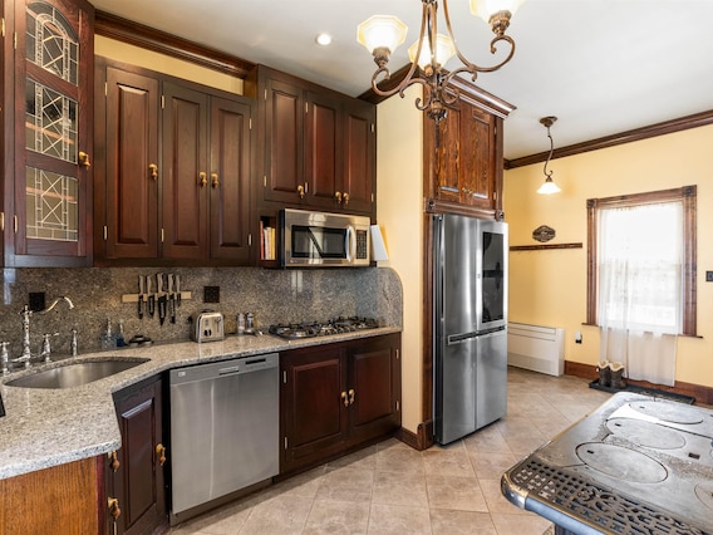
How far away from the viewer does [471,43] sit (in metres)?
2.47

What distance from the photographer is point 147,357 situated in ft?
6.48

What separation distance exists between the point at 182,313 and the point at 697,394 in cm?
490

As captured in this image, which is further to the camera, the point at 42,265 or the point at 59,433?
the point at 42,265

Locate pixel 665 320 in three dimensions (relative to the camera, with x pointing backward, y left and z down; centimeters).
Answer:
(-390, -329, 57)

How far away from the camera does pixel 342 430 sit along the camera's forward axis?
8.59 feet

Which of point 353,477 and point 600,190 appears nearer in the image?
point 353,477

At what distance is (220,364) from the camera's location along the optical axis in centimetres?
204

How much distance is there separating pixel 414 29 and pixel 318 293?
208cm

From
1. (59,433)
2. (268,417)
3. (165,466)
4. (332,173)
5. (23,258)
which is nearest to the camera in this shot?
(59,433)

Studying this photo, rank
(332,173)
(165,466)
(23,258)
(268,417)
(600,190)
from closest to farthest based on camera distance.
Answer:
(23,258) → (165,466) → (268,417) → (332,173) → (600,190)

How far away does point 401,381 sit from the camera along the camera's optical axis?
2974mm

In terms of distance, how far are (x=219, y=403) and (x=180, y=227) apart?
3.57 ft

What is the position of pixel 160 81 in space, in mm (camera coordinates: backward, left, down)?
(-2136, 1185, -1122)

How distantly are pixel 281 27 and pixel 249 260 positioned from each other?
1.51m

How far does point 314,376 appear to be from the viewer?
246 centimetres

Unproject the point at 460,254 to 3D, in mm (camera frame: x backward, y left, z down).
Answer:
(-2853, -813, -104)

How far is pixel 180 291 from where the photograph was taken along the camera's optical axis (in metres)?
2.50

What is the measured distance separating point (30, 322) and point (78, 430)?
128 cm

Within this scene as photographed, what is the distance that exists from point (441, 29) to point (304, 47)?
0.91 meters

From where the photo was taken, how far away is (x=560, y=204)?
4740 mm

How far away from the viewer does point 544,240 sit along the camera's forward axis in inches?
193

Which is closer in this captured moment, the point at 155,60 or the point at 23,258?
the point at 23,258
